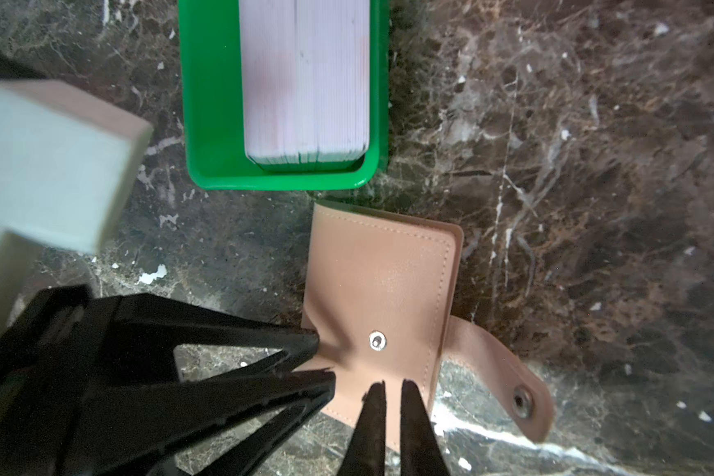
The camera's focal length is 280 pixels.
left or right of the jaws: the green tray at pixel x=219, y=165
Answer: Left
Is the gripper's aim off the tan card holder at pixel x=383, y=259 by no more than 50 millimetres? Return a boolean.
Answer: True
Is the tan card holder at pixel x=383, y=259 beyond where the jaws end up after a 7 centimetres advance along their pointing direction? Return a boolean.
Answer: False
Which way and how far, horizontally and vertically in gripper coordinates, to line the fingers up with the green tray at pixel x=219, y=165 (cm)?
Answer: Left: 8.1 centimetres and up: 5.8 centimetres
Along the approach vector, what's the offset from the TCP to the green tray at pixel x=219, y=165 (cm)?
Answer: 6.7 centimetres
